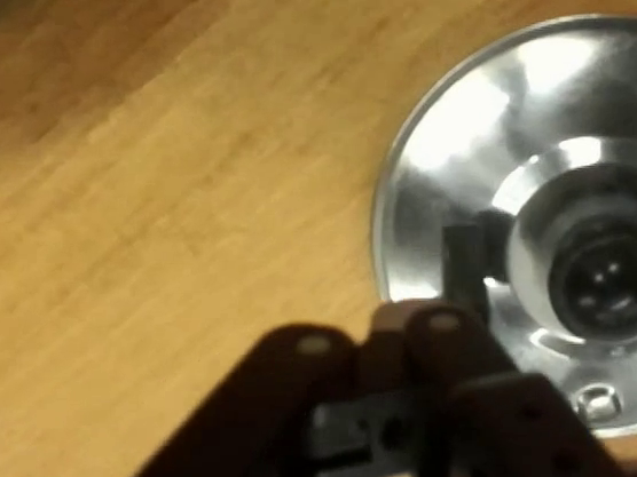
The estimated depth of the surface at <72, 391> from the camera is 218 mm.
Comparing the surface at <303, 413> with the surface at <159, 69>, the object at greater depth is the surface at <159, 69>.
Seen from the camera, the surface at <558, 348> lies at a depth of 180 mm.
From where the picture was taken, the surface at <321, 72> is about 179 mm away.
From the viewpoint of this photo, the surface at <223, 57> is 182 mm away.
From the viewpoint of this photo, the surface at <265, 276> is 198 mm away.
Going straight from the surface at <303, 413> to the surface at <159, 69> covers 103 mm.
